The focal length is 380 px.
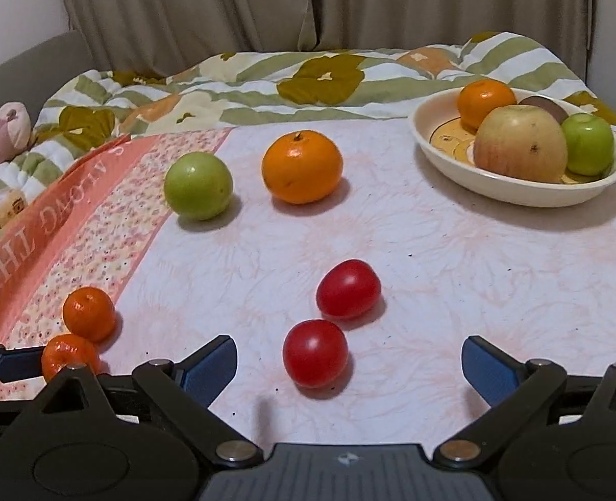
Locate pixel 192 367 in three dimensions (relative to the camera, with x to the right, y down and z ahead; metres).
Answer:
(-0.033, 0.033, 0.101)

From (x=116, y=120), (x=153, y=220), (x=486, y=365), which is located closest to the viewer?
(x=486, y=365)

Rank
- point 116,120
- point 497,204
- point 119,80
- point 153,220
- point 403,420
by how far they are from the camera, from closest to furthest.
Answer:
point 403,420
point 497,204
point 153,220
point 116,120
point 119,80

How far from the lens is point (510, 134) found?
22.2 centimetres

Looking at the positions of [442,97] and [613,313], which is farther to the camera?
[442,97]

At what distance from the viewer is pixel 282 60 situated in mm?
1128

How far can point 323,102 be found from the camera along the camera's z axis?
0.935m

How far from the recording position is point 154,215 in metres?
0.325

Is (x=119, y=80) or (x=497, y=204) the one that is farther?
(x=119, y=80)

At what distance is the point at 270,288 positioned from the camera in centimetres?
23.7

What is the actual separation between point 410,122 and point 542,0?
1291mm

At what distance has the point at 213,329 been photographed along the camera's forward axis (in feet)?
0.721

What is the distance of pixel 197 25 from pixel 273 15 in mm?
360

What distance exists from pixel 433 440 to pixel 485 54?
3.836 ft

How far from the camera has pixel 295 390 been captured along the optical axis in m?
0.182

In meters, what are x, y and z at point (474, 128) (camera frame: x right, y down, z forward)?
(0.160, -0.120, 0.332)

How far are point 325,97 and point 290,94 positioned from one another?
0.356 feet

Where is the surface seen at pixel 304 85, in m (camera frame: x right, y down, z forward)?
(-0.017, -0.457, 0.988)

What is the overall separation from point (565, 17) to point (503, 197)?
1356 mm

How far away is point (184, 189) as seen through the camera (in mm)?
277

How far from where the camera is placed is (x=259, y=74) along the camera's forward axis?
116.1 centimetres

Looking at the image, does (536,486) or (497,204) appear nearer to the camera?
(536,486)

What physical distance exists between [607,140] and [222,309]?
317mm
